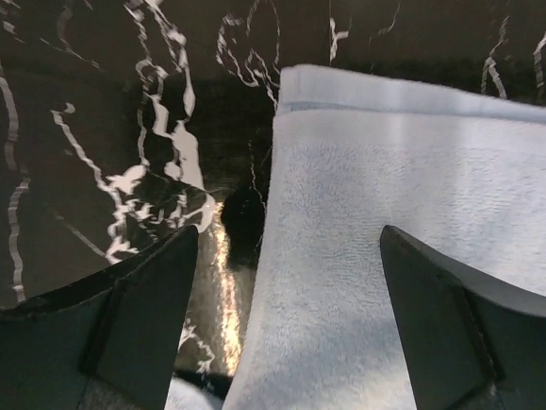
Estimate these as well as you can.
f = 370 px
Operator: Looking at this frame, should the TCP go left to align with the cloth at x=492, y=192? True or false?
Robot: False
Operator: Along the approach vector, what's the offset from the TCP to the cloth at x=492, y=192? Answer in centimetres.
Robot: 1.3 cm
